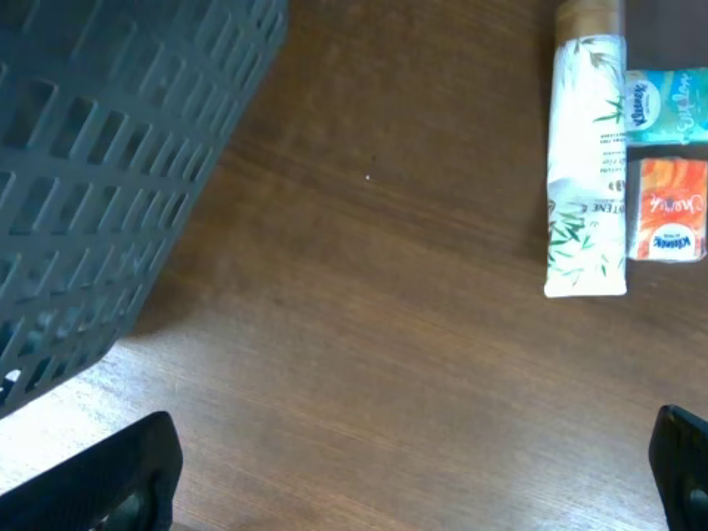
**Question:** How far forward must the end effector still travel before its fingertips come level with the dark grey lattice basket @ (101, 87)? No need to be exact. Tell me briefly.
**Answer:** 14 cm forward.

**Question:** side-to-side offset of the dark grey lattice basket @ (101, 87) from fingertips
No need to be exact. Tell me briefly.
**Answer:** 13 cm to the left, approximately.

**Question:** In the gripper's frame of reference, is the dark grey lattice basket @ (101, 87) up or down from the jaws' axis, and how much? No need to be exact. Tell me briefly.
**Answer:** 5 cm up relative to the gripper axis.

